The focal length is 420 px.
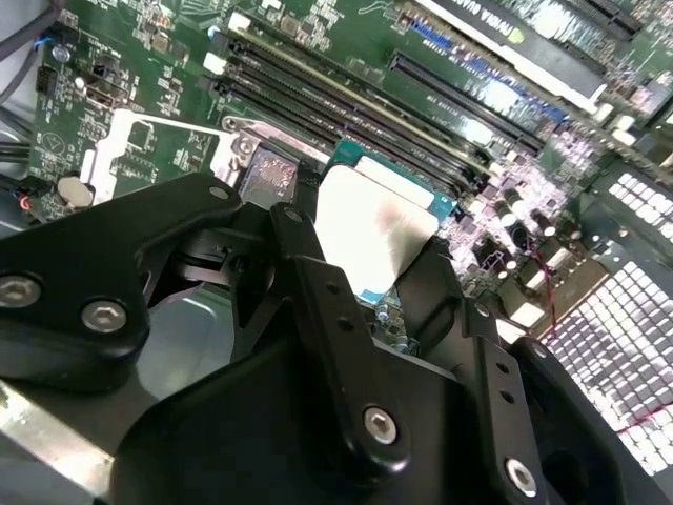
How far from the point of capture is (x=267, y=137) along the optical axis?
0.222 meters

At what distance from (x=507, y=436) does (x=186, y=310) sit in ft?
0.766

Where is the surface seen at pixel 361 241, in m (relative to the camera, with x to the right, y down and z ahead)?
(0.009, -0.003, 0.147)

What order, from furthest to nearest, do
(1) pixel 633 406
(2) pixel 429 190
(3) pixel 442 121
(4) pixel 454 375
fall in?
(3) pixel 442 121
(1) pixel 633 406
(2) pixel 429 190
(4) pixel 454 375

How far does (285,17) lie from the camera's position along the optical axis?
0.192 m

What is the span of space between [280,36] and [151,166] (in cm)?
10.2

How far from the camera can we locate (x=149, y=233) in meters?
0.081

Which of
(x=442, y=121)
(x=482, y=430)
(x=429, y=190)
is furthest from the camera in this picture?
(x=442, y=121)

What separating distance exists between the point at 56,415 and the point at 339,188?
99mm

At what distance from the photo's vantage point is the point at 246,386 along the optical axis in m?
0.065

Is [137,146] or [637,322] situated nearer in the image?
[637,322]

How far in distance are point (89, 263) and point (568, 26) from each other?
0.217 meters

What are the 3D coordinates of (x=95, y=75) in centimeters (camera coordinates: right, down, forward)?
(-11.8, -8.6, 20.4)

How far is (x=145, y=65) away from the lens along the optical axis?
0.206 metres

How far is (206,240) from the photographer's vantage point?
0.099 meters

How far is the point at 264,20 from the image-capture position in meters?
0.192

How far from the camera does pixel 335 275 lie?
0.295 ft

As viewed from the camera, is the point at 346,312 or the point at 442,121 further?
the point at 442,121

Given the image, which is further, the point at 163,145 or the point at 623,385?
the point at 163,145

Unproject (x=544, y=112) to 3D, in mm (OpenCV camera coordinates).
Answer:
(106, -70, 209)

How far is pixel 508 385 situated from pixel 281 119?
0.563 ft

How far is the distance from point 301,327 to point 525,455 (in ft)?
0.146

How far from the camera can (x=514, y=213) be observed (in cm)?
23.4
